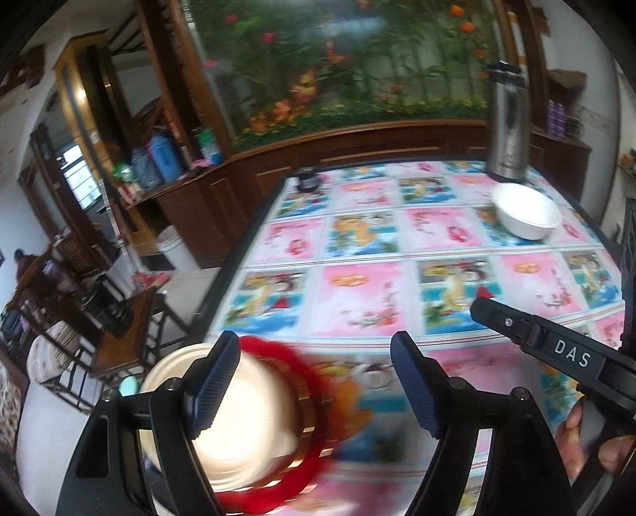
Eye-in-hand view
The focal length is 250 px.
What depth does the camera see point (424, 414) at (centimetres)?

6.8 centimetres

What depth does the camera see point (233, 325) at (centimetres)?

34.7 centimetres

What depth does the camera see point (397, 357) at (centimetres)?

10.1 centimetres

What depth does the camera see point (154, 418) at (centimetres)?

5.1 centimetres

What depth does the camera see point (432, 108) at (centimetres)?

99.1 centimetres

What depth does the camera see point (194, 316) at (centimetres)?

38.4 centimetres

